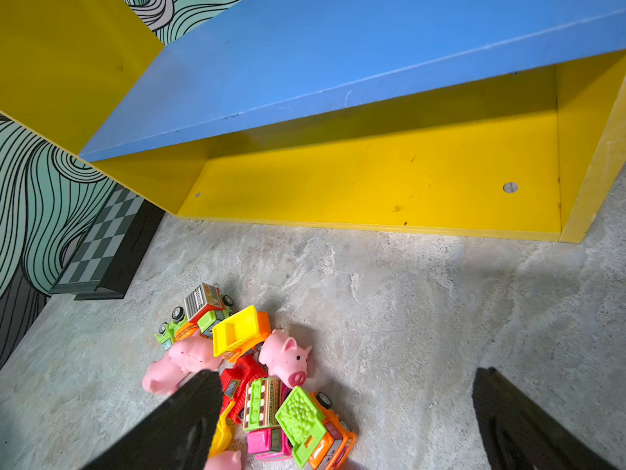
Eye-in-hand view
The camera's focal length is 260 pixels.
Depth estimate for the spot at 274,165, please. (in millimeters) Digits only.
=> 355
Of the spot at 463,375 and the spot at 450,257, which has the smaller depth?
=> spot at 463,375
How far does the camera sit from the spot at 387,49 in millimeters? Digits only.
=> 117
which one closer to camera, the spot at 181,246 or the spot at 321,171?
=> spot at 321,171
